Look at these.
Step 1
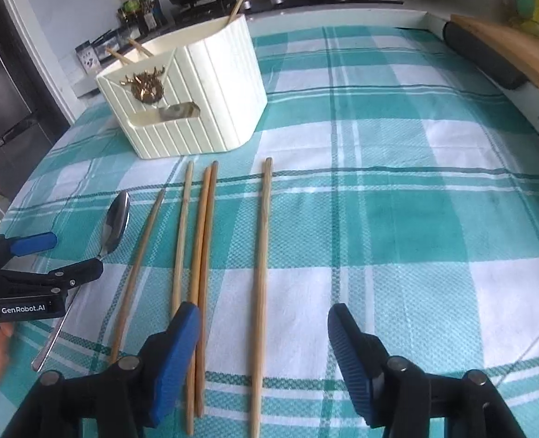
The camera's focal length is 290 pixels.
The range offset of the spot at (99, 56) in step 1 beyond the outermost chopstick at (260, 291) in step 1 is 21 inches.
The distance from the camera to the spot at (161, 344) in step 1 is 3 inches.
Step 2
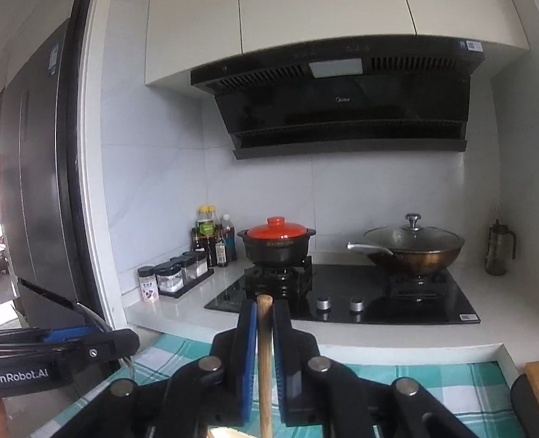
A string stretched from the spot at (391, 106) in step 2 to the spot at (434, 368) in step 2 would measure 30 inches.
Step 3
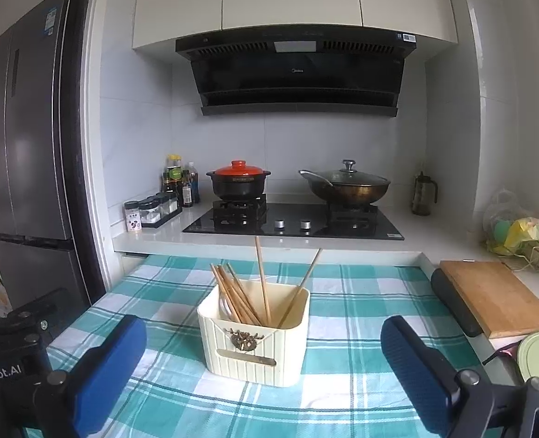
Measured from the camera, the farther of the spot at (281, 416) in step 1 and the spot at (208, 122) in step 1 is the spot at (208, 122) in step 1.
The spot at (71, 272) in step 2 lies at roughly 30 inches from the camera.
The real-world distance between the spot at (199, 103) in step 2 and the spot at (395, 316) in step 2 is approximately 45 inches.
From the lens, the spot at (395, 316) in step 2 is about 25 inches away.
